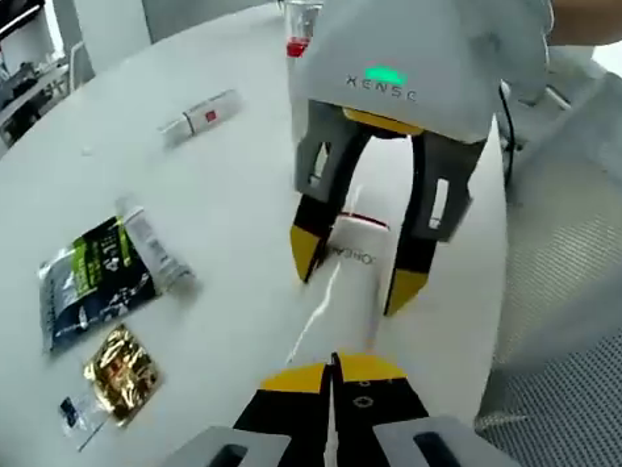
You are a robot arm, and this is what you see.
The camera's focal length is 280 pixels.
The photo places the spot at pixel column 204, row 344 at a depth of 17.7 cm.
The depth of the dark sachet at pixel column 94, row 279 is 20.0 cm.
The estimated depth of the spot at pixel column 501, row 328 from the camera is 17.3 cm.
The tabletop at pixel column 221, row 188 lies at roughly 26.7 cm from the camera.
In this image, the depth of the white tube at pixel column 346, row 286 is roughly 20.2 cm.
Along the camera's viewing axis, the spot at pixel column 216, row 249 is 22.4 cm out.
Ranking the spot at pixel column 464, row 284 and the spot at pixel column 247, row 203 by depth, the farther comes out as the spot at pixel column 247, row 203.
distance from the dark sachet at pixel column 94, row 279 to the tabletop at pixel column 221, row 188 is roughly 15.9 cm
